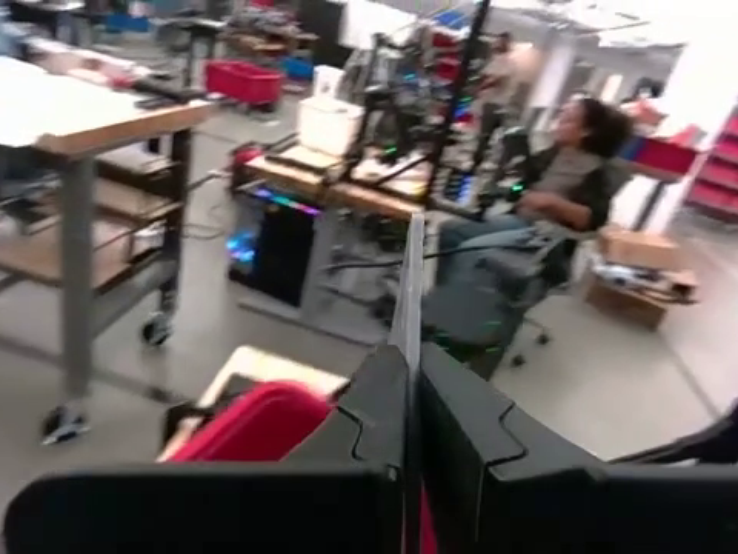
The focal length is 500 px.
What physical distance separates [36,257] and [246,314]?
97.6 cm

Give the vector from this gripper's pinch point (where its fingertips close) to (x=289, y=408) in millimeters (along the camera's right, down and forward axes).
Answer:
(-100, 130, 458)

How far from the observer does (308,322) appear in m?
2.52

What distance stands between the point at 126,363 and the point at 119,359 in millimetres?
42

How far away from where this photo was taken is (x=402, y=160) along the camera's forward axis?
92.69 inches

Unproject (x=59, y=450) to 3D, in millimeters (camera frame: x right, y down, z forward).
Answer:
(-965, 539, 1528)

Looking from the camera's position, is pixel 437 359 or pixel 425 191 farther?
pixel 425 191

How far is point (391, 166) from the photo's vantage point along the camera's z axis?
2.28m

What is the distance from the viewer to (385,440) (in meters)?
0.06

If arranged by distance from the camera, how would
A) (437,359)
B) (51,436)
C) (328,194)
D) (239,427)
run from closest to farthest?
1. (437,359)
2. (239,427)
3. (51,436)
4. (328,194)

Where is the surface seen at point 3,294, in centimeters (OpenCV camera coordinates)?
(-155.5, 7.5, 209.2)

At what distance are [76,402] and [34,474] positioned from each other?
8.93 inches

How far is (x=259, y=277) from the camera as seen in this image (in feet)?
8.61

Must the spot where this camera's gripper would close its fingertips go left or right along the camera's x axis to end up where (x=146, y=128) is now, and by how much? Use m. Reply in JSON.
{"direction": "left", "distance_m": 0.654}

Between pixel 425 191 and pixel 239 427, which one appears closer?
pixel 239 427

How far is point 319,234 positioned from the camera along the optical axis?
234.9 cm

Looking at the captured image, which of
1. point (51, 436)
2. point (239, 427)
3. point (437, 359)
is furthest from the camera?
point (51, 436)

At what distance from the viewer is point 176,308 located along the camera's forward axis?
212.9 cm

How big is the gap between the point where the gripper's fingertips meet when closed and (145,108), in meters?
1.62

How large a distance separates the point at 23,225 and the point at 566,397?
7.996 ft

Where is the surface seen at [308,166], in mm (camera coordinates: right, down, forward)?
(-272, -492, 2233)

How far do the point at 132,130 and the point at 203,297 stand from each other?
1.21 metres

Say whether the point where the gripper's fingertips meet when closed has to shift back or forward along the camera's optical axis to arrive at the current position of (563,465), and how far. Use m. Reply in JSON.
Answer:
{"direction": "back", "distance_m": 0.053}

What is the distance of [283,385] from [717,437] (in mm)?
593

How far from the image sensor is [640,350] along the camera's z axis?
3.09m

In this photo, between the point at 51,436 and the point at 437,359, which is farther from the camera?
the point at 51,436

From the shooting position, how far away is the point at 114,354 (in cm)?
195.2
